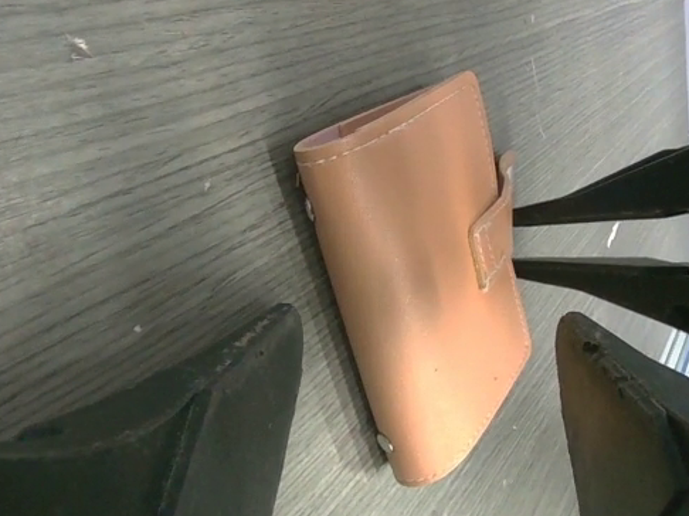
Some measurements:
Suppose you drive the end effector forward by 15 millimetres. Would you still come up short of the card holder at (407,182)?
yes

